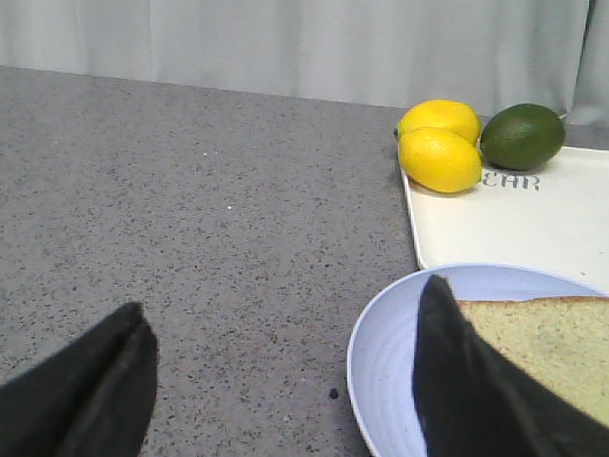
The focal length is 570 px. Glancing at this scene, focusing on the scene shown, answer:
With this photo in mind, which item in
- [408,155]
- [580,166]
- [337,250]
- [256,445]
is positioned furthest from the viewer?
[580,166]

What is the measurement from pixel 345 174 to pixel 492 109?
10.59 inches

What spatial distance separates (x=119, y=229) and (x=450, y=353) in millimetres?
403

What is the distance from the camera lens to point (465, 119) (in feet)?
1.859

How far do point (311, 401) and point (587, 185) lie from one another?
1.317 feet

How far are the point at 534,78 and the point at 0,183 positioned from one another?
0.596 metres

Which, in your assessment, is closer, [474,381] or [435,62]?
[474,381]

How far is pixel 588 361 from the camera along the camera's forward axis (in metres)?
0.303

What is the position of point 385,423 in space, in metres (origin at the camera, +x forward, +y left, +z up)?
(0.317, -0.044, -0.106)

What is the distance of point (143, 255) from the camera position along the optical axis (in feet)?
1.438

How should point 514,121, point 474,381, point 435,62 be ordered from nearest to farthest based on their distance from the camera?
point 474,381 < point 514,121 < point 435,62

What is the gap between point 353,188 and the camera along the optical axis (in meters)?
0.549

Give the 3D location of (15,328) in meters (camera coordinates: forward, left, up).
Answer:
(0.366, 0.183, -0.063)

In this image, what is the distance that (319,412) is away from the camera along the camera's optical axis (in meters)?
0.332

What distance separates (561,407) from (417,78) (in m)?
0.671

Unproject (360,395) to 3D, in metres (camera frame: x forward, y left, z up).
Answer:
(0.317, -0.031, -0.091)

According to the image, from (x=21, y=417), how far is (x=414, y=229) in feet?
1.379

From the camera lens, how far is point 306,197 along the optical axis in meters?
0.528

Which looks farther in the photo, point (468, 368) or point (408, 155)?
point (408, 155)

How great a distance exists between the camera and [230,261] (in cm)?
44.0

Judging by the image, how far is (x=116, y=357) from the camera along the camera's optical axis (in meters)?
0.092

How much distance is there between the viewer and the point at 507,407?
8.2cm

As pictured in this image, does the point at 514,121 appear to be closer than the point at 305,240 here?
No
